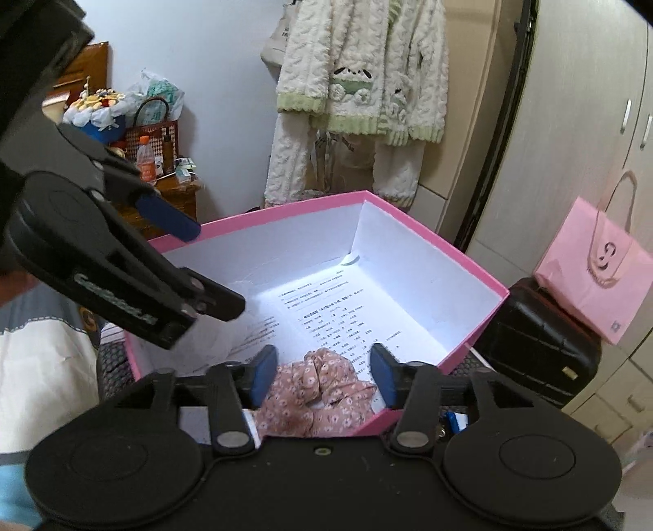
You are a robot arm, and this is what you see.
Determine whether pixel (235, 161) is positioned at a distance of less than 1000 millimetres from the camera. True or false?

False

Tell me how far into the scene pixel (328, 126) sits, measured from the camera.

Roughly 752 millimetres

Distance from pixel (254, 52) to pixel (235, 161)?

Roughly 528 millimetres

From the camera, how far is pixel (160, 201)?

Roughly 180 millimetres

